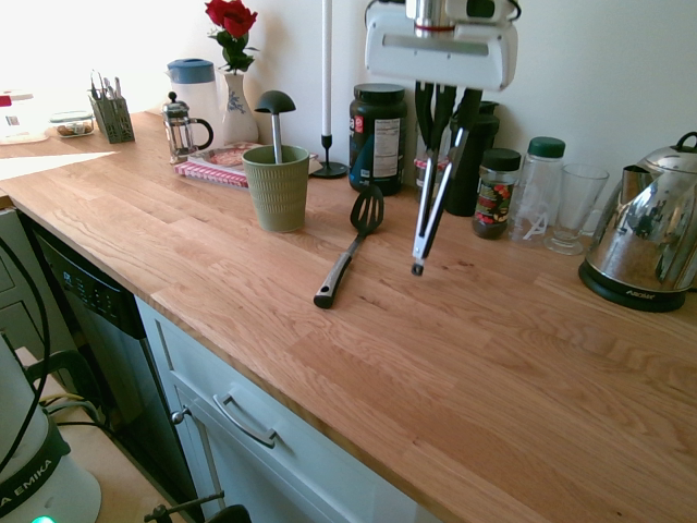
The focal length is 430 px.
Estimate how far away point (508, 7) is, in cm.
47.7
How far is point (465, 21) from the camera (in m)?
0.49
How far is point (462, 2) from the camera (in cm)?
48.0
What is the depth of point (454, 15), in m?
0.49
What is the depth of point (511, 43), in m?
0.49
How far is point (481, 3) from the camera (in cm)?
47.3
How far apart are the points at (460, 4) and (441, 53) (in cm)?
6.6
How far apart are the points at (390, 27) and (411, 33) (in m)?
0.03
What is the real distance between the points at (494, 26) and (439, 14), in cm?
6.4
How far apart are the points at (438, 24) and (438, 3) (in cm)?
2.1
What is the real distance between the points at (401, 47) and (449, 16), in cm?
8.7
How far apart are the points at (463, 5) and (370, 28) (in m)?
0.14
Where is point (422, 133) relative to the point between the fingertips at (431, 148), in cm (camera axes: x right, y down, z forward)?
-1.8, -1.7, -1.8
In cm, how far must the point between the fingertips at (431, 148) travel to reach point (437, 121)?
4.9
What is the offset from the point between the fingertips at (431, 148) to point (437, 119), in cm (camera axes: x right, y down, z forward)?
-0.1, -3.0, -4.3
